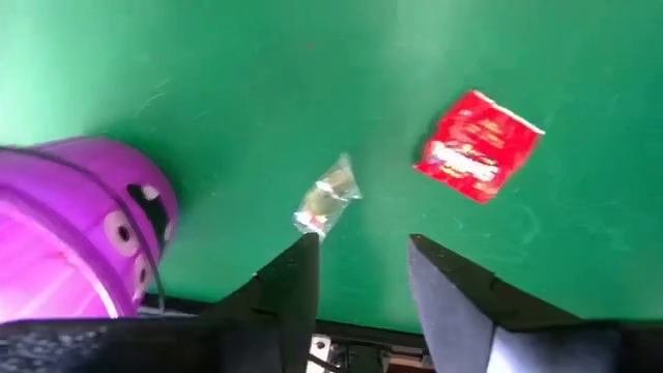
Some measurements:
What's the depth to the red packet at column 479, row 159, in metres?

0.262 meters

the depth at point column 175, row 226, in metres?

0.289 meters

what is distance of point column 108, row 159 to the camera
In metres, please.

0.227 meters

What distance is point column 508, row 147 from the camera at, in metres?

0.260 meters

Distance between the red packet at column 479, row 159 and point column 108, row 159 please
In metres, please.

0.270 meters

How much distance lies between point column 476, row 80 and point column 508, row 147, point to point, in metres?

0.059 meters

